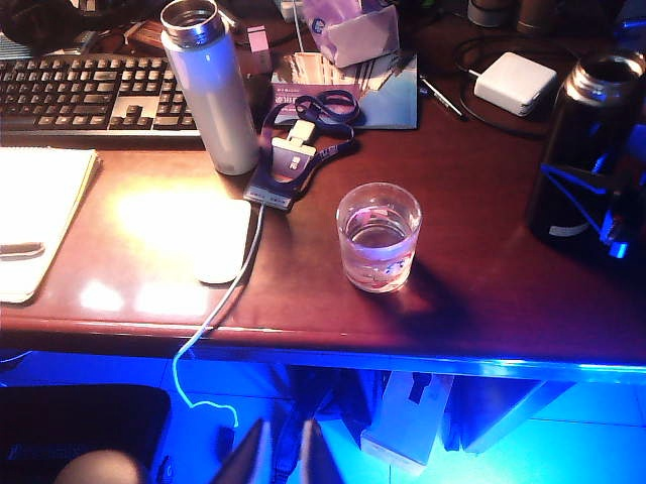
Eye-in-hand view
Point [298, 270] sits 50.3 centimetres from the camera.
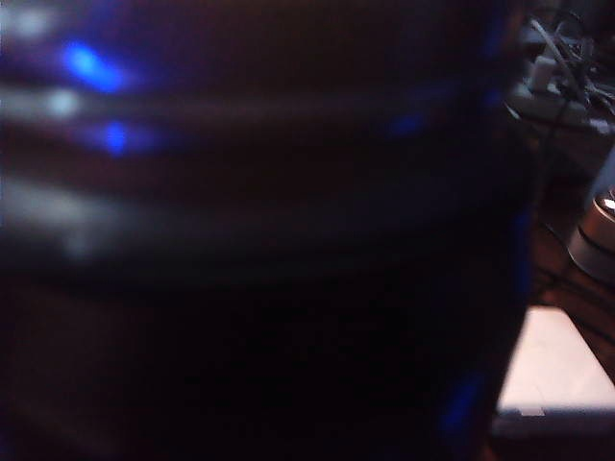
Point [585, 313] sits 34.0 centimetres from the camera.
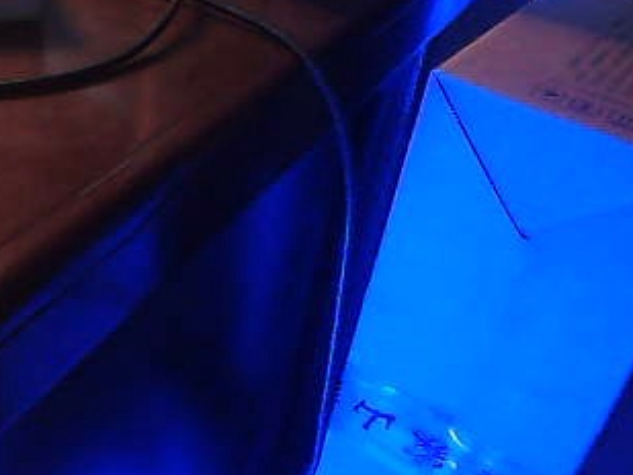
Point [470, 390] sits 43.8 centimetres from the camera.
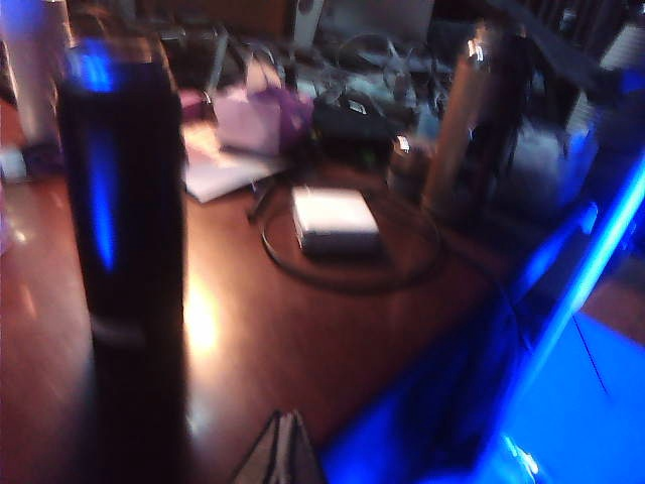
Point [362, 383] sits 31.7 centimetres from the camera.
